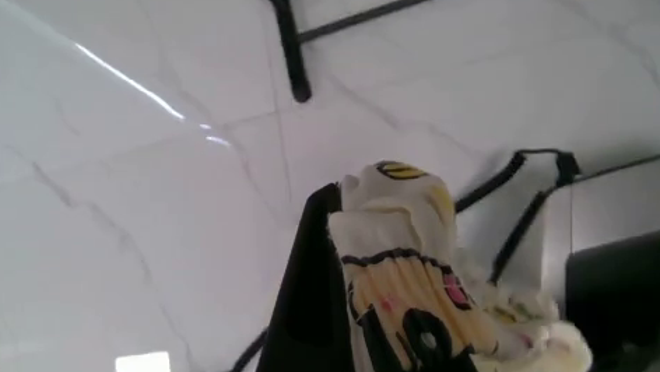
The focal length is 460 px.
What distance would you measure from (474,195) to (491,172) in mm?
96

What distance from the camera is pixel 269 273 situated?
931mm

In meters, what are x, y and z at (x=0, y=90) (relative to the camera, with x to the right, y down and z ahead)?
(-0.889, -0.260, 1.175)

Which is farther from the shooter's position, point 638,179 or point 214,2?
point 214,2

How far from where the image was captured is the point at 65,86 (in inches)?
44.72

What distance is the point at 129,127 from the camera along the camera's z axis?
1.07 m

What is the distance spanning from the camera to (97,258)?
1020 mm

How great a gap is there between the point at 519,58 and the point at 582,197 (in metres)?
0.41

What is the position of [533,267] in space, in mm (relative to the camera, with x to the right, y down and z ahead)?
(269, 109, 608)

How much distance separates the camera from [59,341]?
0.99 m

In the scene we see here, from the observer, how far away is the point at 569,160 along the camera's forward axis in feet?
2.21

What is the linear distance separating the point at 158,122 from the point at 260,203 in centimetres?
33.3

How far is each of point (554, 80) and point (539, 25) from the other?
117 millimetres

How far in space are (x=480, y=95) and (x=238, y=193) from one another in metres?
0.54

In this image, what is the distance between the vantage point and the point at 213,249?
3.175 ft

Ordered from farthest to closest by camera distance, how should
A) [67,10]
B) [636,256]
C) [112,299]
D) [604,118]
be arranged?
1. [67,10]
2. [112,299]
3. [604,118]
4. [636,256]

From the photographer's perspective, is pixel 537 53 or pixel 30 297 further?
pixel 30 297

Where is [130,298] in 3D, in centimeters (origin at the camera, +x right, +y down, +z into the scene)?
(-44.9, 25.4, 98.3)

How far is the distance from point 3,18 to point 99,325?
903mm

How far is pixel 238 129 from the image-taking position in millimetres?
1016

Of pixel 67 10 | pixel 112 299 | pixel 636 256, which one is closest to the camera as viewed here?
pixel 636 256

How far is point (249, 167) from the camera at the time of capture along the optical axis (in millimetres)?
992

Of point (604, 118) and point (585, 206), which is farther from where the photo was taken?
point (604, 118)
